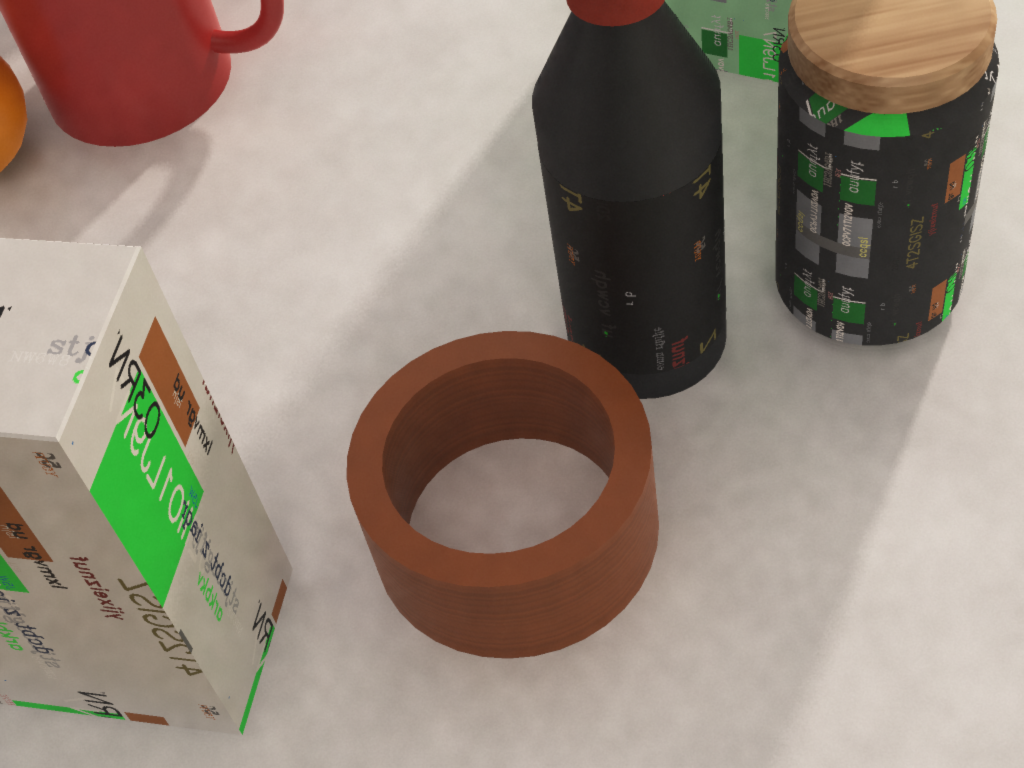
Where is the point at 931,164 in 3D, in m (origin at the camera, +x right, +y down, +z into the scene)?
(0.132, -0.069, 0.494)

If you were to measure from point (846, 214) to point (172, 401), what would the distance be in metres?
0.23

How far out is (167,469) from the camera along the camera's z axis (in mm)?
438

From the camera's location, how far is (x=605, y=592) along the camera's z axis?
0.50 meters

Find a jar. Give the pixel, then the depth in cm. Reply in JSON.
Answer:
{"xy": [880, 161], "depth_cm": 49.1}

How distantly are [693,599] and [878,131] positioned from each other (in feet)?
0.53

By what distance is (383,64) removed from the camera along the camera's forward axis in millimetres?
698

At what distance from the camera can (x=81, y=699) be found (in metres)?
0.51

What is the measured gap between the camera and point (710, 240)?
52.0cm

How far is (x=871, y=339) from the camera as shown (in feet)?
1.85

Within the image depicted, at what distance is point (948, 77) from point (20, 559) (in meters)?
0.30

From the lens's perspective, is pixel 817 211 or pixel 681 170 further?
pixel 817 211

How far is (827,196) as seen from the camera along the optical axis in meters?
0.51

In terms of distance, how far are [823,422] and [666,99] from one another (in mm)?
147

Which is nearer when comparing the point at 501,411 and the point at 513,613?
the point at 513,613

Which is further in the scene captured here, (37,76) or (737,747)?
(37,76)

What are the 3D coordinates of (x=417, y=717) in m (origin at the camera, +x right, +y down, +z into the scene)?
(-0.031, 0.108, 0.507)

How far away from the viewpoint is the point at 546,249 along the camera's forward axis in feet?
2.04
